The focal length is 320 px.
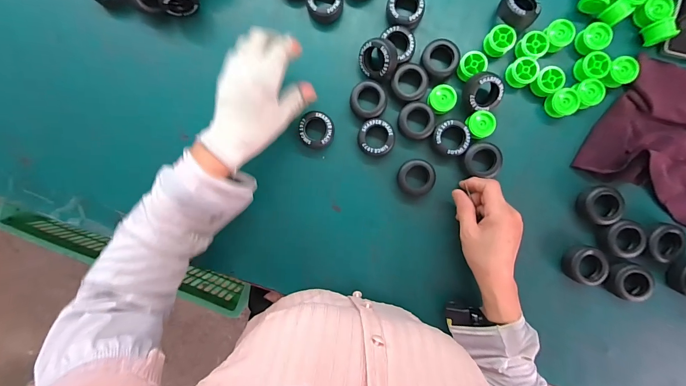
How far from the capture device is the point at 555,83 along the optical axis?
41.7cm

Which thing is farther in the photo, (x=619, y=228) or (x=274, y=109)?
(x=619, y=228)

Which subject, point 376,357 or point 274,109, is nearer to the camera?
point 376,357

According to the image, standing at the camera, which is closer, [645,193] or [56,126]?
[645,193]

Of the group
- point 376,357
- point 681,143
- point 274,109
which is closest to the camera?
point 376,357

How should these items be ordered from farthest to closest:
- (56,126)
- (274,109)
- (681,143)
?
(56,126)
(681,143)
(274,109)

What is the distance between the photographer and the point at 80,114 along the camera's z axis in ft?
1.54

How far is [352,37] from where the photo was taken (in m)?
0.45

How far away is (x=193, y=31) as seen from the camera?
1.506 feet

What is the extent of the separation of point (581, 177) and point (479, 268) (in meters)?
0.19

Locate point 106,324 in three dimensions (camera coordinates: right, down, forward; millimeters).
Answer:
(-213, 118, 286)

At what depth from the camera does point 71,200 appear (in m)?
0.47

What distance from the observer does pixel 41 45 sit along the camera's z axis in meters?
0.46

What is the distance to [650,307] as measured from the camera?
416 millimetres

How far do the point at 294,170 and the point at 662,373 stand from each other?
0.56m

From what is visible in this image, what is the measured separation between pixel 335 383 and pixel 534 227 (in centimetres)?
35.7

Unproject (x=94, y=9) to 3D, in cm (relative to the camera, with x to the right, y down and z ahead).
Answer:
(-35.4, -26.0, 45.6)

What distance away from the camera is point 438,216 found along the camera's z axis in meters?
0.45

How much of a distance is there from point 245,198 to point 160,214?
0.10 metres

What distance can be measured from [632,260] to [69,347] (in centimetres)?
63.9

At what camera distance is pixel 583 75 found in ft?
1.37

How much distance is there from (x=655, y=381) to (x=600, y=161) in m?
0.30

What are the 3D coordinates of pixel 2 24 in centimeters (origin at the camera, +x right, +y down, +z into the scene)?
(-47.5, -23.5, 44.7)
